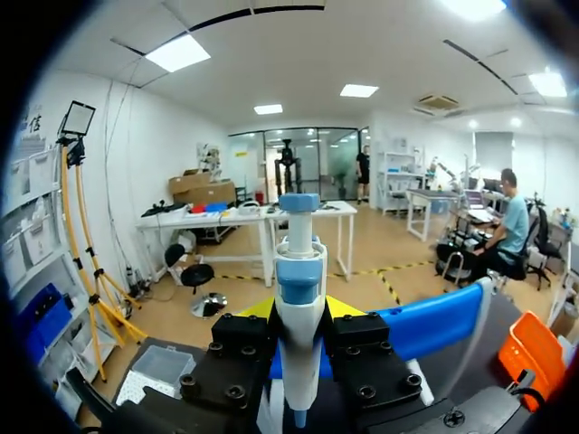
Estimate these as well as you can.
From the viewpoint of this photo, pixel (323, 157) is 5368 mm away.
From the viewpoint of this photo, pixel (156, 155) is 2156 mm away.
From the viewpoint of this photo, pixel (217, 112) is 3611 mm away.
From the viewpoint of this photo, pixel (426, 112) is 3044 mm away.
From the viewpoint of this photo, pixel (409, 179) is 3990 mm away.
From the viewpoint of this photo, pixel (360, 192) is 5167 mm away.
